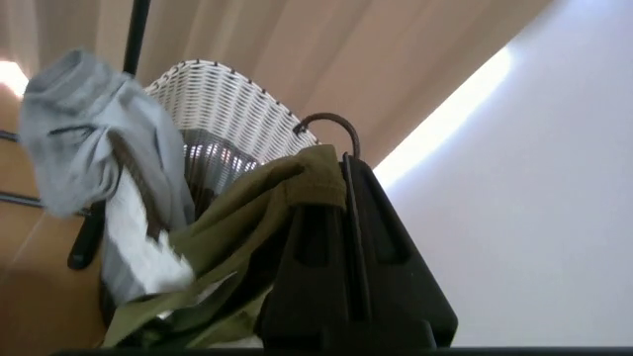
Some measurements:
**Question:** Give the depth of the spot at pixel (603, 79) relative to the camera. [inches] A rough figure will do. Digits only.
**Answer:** 24

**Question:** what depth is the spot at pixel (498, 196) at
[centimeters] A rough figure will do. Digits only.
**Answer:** 72

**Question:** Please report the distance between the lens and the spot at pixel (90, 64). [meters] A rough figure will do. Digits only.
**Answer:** 0.30

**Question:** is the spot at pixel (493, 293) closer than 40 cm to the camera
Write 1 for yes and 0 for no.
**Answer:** 0

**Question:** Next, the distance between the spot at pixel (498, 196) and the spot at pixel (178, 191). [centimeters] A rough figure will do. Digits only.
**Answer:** 66

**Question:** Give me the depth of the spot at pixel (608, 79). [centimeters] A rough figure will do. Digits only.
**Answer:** 61

